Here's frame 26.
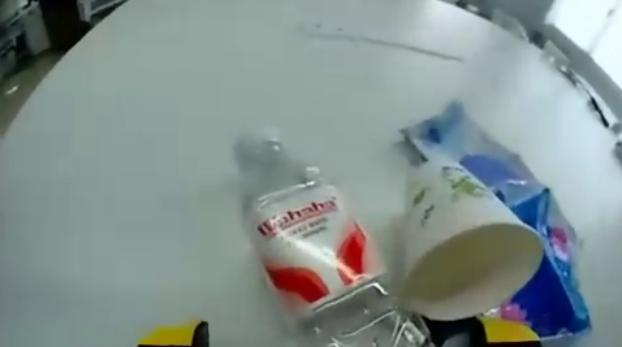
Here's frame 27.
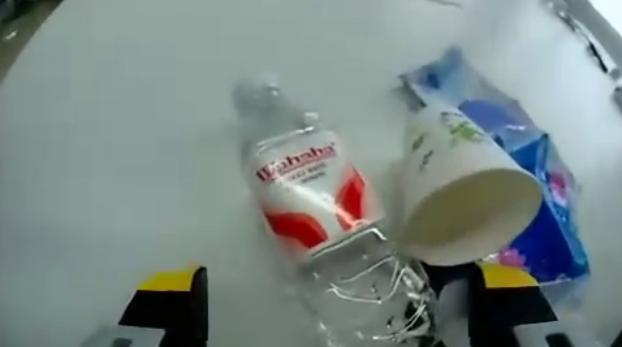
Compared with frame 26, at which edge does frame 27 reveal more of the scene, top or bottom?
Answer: Bottom
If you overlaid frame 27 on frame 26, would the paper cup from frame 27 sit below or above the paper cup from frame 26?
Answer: Above
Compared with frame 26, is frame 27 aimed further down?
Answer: Yes
